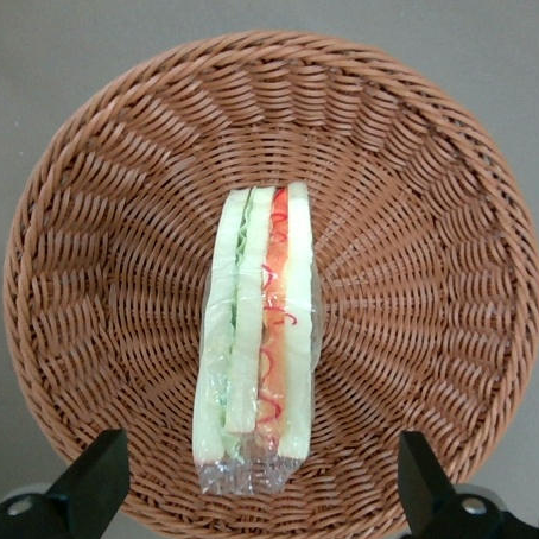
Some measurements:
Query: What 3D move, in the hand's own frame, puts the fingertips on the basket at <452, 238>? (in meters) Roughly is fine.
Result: 0.11 meters to the right; 0.06 meters up; 0.13 meters forward
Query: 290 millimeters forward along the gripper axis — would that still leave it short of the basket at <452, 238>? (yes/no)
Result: No
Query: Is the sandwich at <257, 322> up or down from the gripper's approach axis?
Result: Up
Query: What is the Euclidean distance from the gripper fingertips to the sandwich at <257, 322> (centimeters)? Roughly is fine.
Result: 6 centimeters
